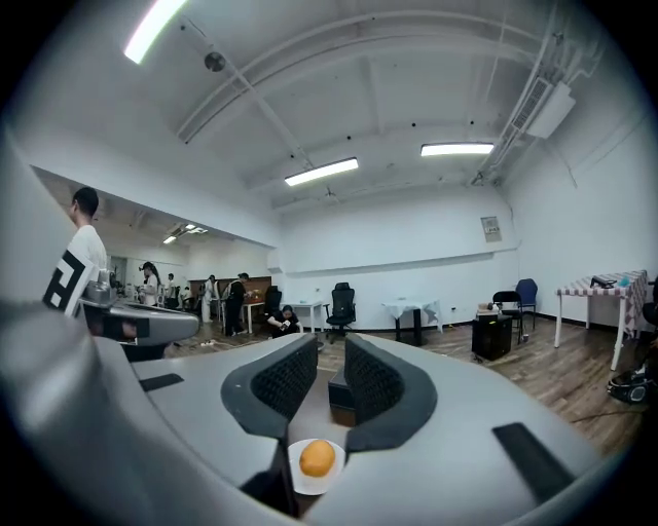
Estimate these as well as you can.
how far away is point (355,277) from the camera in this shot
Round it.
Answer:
3.7 m
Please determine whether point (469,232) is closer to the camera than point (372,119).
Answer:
no
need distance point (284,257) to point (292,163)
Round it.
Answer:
2.5 m
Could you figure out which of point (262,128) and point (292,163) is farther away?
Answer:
point (292,163)
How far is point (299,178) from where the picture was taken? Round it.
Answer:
2.5 m
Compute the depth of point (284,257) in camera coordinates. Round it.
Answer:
4.4 m
